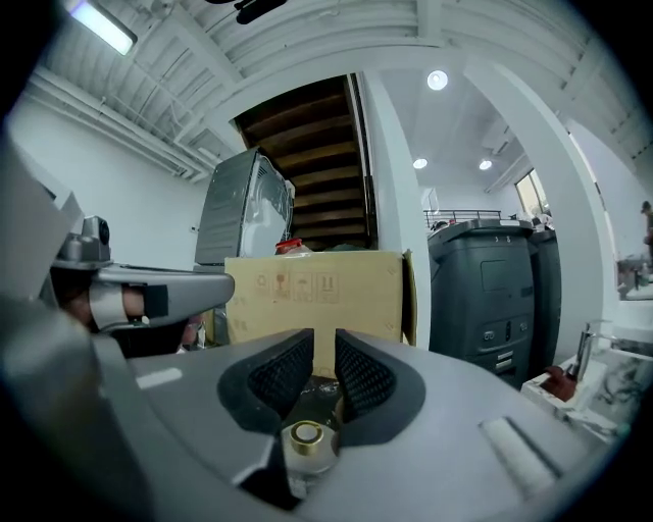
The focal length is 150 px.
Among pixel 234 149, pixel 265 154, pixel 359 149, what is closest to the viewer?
pixel 265 154

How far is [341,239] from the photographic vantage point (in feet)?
7.667

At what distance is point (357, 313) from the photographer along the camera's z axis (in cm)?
32.3

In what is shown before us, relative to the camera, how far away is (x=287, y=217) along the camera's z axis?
48.30 inches

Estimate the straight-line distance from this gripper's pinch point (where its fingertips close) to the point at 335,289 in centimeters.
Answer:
23.2

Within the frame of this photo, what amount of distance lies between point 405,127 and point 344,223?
360.8 cm

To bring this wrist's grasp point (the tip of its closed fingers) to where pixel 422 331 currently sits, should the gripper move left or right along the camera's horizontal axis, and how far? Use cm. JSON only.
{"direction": "right", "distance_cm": 32.0}

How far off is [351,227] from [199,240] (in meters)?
1.772

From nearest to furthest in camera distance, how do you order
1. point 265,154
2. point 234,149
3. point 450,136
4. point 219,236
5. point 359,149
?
point 219,236
point 265,154
point 359,149
point 234,149
point 450,136

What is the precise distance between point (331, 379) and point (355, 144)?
173.3cm

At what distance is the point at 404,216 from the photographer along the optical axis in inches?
20.33

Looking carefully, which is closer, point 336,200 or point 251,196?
point 251,196

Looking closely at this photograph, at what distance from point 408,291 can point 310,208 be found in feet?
6.336

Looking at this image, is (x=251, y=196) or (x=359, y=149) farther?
(x=359, y=149)

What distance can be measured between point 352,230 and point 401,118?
11.587ft

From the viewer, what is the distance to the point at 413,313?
12.14 inches

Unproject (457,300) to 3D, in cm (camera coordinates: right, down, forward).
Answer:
(54.6, 18.7, 52.6)

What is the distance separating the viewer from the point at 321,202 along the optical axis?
1.871m

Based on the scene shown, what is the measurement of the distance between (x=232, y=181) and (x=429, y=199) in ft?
21.434

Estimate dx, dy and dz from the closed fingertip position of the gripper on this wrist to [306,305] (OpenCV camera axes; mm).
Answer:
(-43, 64, 245)

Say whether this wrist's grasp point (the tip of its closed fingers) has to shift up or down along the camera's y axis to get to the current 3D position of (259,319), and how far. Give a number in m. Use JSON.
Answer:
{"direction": "down", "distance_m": 0.123}

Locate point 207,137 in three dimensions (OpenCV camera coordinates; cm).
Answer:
(-152.5, -150.9, 136.7)

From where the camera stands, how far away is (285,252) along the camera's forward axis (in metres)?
0.661

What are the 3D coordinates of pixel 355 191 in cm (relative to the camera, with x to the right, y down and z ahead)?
(33.1, -77.5, 175.4)

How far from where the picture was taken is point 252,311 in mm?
396

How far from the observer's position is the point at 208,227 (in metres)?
0.881

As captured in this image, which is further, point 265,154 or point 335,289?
point 265,154
